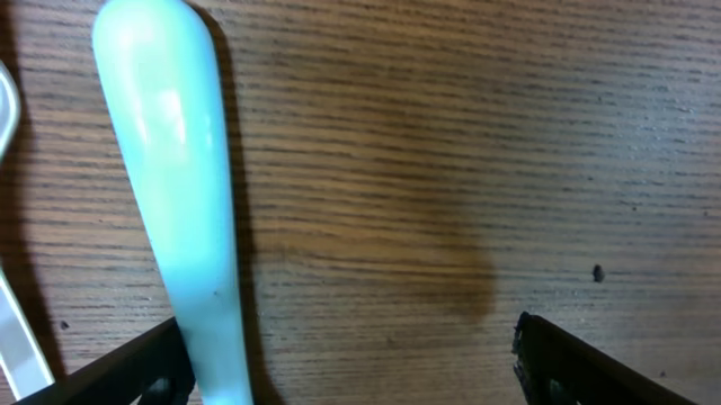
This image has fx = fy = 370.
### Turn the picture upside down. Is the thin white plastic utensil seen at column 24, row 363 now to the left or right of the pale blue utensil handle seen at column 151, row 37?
right

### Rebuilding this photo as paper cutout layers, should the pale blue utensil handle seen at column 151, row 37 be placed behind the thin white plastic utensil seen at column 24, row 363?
no

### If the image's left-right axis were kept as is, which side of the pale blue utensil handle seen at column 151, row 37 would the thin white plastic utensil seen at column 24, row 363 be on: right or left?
left

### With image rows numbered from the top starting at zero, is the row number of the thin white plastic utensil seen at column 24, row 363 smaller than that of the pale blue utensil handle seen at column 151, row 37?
no

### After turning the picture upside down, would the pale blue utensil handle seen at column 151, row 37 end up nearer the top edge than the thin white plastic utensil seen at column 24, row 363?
no

